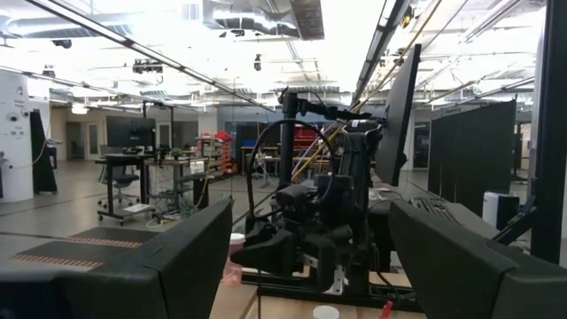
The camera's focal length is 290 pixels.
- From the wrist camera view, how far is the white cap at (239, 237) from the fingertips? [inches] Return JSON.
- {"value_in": 11.4}
